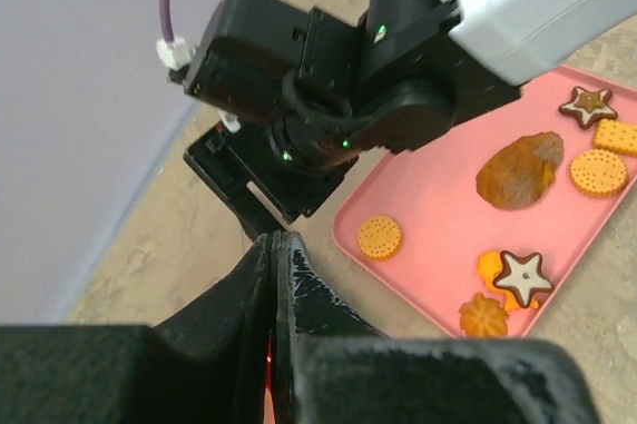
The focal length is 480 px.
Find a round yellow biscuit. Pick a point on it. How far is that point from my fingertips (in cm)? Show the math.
Where the fingertips would meet: pixel (280, 242), depth ≈ 14.8 cm
Round yellow biscuit: pixel (379, 234), depth ≈ 50.7 cm
Forward = object depth − fingertip depth = 50.7 − 14.8 = 35.9 cm
Right of the fingertips ≈ 8.6 cm
Down from the fingertips ≈ 5.2 cm
Straight-line distance = √(forward² + right² + down²) = √(35.9² + 8.6² + 5.2²) = 37.3 cm
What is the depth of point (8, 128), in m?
0.55
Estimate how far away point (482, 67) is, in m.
0.20
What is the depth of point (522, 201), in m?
0.46
